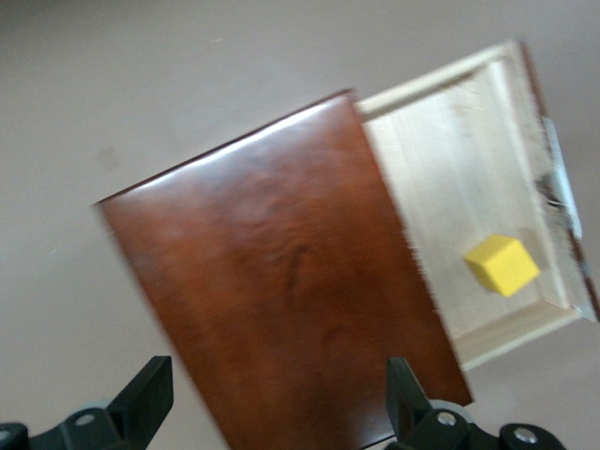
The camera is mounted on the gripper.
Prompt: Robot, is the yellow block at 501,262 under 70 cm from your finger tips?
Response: yes

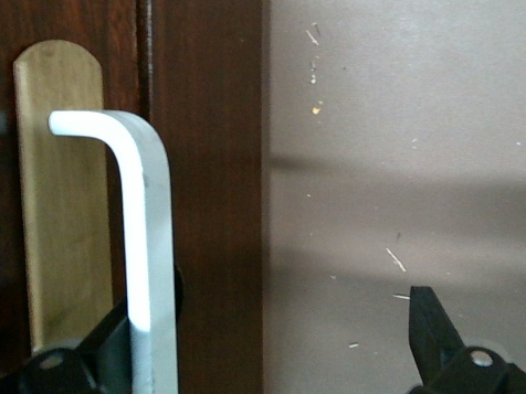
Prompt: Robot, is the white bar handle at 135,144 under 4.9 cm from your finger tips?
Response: no

